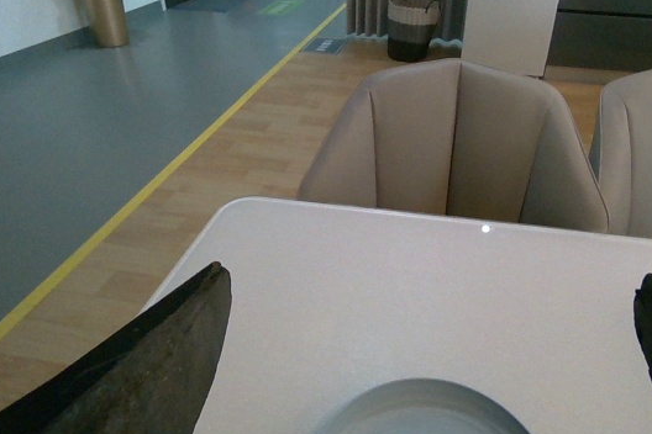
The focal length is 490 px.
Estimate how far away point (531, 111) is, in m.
0.80
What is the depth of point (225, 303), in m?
0.10
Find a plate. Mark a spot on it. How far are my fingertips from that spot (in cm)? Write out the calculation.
Where the fingertips would meet: at (429, 284), depth ≈ 10.2 cm
Plate: at (387, 428), depth ≈ 44.0 cm
Ahead = object depth - fingertip depth = 44.0 - 10.2 = 33.8 cm
Right of the fingertips ≈ -0.8 cm
Down from the fingertips ≈ 20.1 cm
Distance = sqrt(ahead^2 + right^2 + down^2) = sqrt(33.8^2 + (-0.8)^2 + 20.1^2) = 39.3 cm
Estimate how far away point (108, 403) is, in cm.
6.3
